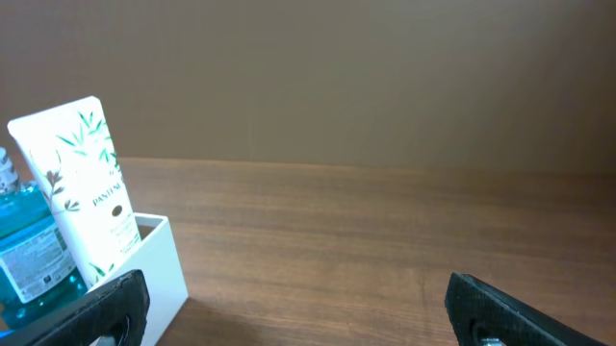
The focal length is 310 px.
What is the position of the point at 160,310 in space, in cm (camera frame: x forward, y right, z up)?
(28.2, -13.2, -12.7)

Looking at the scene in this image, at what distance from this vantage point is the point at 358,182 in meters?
0.56

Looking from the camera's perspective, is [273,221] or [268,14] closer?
[273,221]

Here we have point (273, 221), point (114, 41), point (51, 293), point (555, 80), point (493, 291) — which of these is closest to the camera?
point (493, 291)

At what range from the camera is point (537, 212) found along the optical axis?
0.46 metres

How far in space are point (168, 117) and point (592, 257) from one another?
70.9 cm

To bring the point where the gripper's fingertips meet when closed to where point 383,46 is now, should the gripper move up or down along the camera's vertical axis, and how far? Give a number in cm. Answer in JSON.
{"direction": "up", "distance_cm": 24.2}

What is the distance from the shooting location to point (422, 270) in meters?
0.36

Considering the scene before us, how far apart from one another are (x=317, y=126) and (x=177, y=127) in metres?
0.29

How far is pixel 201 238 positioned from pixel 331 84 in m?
0.34

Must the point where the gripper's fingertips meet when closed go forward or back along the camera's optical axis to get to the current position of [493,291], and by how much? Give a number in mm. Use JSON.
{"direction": "back", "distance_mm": 18}

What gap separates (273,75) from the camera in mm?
563

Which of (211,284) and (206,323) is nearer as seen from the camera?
(206,323)

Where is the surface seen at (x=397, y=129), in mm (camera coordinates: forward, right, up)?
(572, 170, 78)

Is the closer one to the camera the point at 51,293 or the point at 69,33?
the point at 51,293

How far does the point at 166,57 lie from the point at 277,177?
0.999 ft

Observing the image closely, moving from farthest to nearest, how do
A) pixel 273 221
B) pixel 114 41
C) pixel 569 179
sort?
pixel 114 41
pixel 569 179
pixel 273 221

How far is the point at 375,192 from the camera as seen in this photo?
0.52 m

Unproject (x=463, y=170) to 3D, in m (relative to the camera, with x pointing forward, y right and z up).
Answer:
(0.587, 0.299, 0.003)

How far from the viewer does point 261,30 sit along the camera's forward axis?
20.91 inches

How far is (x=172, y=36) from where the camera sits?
559 mm

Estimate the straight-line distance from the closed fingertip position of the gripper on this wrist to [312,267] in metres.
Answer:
0.28

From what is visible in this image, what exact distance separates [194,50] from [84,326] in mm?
579

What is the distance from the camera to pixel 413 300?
1.053 feet

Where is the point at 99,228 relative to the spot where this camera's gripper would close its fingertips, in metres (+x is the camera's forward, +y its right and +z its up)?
(0.136, -0.153, -0.007)

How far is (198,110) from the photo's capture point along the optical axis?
24.29 inches

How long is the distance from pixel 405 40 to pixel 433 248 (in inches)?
12.95
